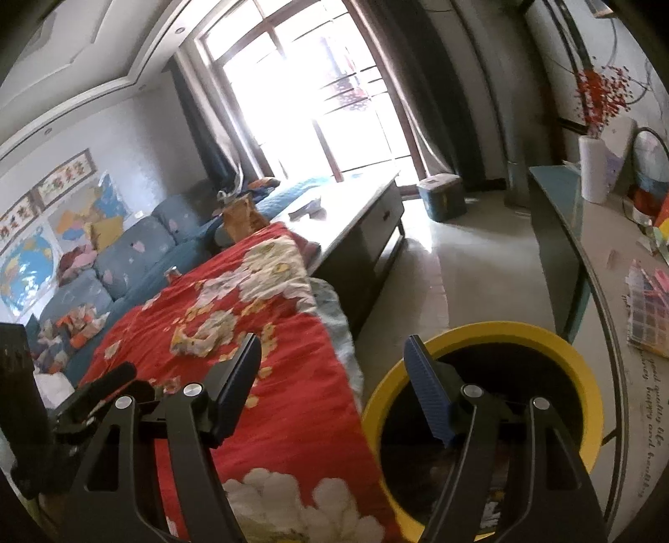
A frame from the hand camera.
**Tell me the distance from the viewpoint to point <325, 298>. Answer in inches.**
about 18.6 in

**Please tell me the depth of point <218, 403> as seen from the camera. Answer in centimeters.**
about 7.5 cm

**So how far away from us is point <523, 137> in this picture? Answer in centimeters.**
about 102.3 cm

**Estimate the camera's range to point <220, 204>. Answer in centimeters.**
about 266.3 cm

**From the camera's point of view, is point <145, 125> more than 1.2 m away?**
yes

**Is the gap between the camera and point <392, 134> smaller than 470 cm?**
yes

